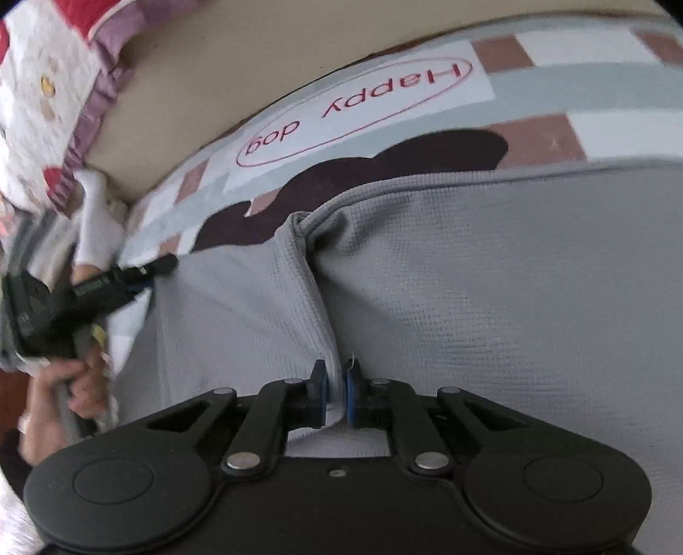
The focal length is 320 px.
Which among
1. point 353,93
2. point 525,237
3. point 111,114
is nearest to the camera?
point 525,237

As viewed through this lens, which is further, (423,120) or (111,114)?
(111,114)

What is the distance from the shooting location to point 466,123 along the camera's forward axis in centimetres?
20.7

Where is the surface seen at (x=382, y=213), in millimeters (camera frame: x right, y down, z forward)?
(23, -35, 172)

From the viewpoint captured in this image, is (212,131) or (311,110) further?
(212,131)

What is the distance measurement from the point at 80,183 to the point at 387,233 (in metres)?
0.721

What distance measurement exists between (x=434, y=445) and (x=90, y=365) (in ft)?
1.060

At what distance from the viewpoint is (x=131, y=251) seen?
0.510 meters

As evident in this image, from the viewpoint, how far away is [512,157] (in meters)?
0.176

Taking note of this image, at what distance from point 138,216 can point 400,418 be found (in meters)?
0.662

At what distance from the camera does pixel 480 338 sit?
5.25 inches

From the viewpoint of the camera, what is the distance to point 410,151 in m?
0.223

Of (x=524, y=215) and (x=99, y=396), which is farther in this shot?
(x=99, y=396)

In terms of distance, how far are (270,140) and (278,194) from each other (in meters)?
0.108

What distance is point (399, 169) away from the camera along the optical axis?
0.726 ft

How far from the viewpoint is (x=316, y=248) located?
0.639ft

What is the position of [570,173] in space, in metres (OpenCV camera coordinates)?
(0.128, -0.061, 0.138)

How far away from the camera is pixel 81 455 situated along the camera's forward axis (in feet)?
0.141

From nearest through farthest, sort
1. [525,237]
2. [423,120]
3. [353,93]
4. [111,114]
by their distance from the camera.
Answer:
[525,237] → [423,120] → [353,93] → [111,114]

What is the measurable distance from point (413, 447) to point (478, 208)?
0.132 m

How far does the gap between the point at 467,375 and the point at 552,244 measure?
0.249 ft

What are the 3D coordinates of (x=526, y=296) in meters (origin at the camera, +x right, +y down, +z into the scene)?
(0.087, 0.007, 0.131)

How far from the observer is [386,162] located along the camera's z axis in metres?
0.232
